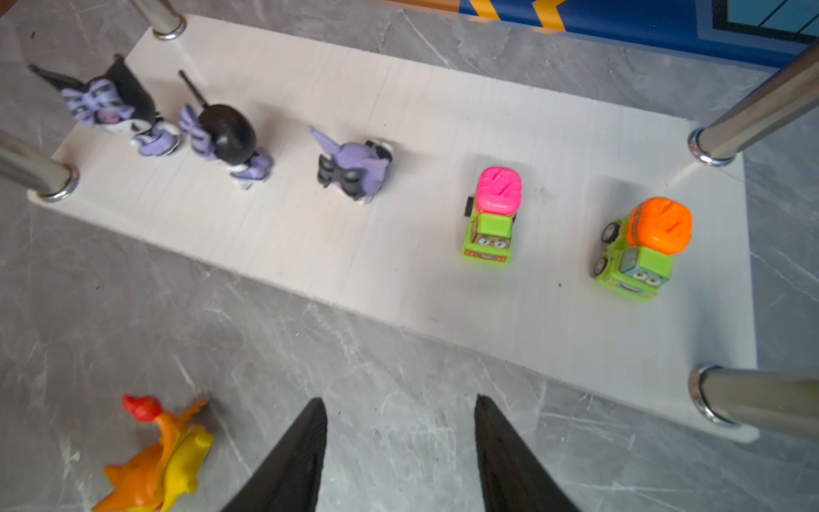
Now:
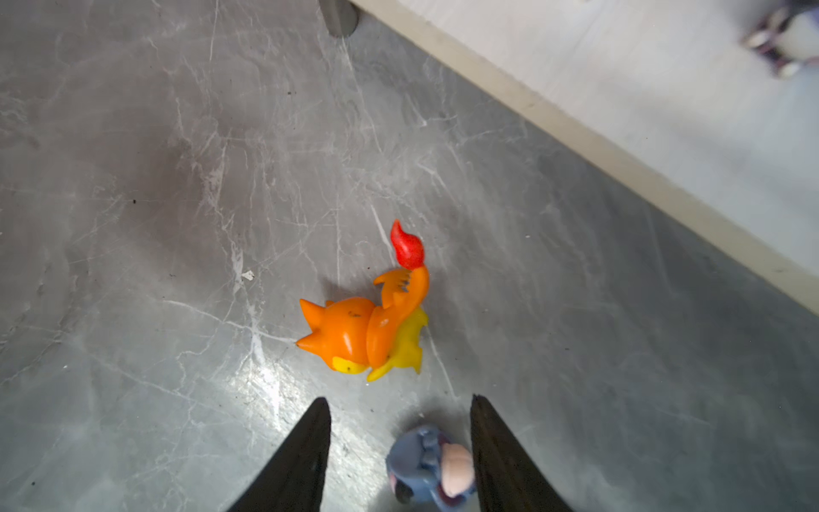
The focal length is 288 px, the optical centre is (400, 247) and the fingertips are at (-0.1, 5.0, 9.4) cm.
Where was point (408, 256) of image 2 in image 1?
[142, 415]
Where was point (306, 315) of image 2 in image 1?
[111, 478]
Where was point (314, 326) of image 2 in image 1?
[115, 484]
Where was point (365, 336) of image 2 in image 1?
[145, 482]
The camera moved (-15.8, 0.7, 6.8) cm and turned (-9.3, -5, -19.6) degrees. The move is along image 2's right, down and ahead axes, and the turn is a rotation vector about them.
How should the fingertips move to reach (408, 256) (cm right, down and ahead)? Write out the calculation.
Same point in image 1: (142, 415)
Lens distortion: small
Corrected for the turn = (142, 415) rotated by (9.3, 5, 19.6) degrees = (167, 271)
Parallax in x = 167 − 408 = -241 px
Pixels from centre = 167 − 400 = -233 px
Depth = (focal length × move right − pixels from centre × move ahead) / parallax = (288 × (-15.8) − (-233) × 6.8) / (-241) = (-4550.4 − (-1584.4)) / (-241) = -2966 / (-241) = 12.3 cm
Right of the camera = (x − centre x) × depth / focal length = (408 − 400) × 12.3 / 288 = 0.3 cm
Down from the camera = (y − centre y) × depth / focal length = (256 − 247) × 12.3 / 288 = 0.4 cm
From the fingertips = (right, down, depth) − fingertips = (0.3, 0.4, 12.3) − (-0.1, 5.0, 9.4) = (0.4, -4.6, 2.9) cm
Between the fingers? no
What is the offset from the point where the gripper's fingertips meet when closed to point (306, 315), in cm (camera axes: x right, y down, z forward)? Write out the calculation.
Same point in image 1: (111, 478)
Lens distortion: small
Corrected for the turn = (111, 478) rotated by (9.3, 5, 19.6) degrees = (134, 310)
Parallax in x = 134 − 306 = -172 px
Pixels from centre = 134 − 400 = -266 px
Depth = (focal length × move right − pixels from centre × move ahead) / parallax = (288 × (-15.8) − (-266) × 6.8) / (-172) = (-4550.4 − (-1808.8)) / (-172) = -2741.6 / (-172) = 15.9 cm
Right of the camera ≈ -5.2 cm
Down from the camera ≈ 3.5 cm
From the fingertips = (right, down, depth) − fingertips = (-5.2, 3.5, 15.9) − (-0.1, 5.0, 9.4) = (-5.1, -1.5, 6.5) cm
Between the fingers? no
